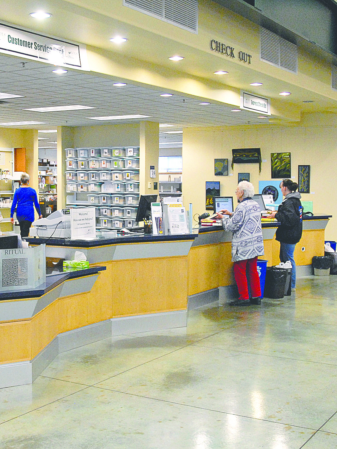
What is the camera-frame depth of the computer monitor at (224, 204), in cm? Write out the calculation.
Edges: (214, 204), (233, 204)
Physical size across the line of sight ≈ 30.1 cm
Size in the image = 233 − 214 = 19 px
Focal length ≈ 580 px
Depth = focal length × physical size / size in the image = 580 × 30.1 / 19 = 918.8 cm
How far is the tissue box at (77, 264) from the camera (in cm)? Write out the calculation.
Edges: (62, 263), (89, 264)
Physical size across the line of sight ≈ 25.4 cm
Size in the image = √((89 − 62)² + (264 − 263)²) = 27 px
Depth = focal length × physical size / size in the image = 580 × 25.4 / 27 = 545.6 cm
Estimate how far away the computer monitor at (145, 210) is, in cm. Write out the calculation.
Edges: (148, 194), (142, 220)
Physical size across the line of sight ≈ 32.5 cm
Size in the image = √((148 − 142)² + (220 − 194)²) = 27 px
Depth = focal length × physical size / size in the image = 580 × 32.5 / 27 = 698.1 cm
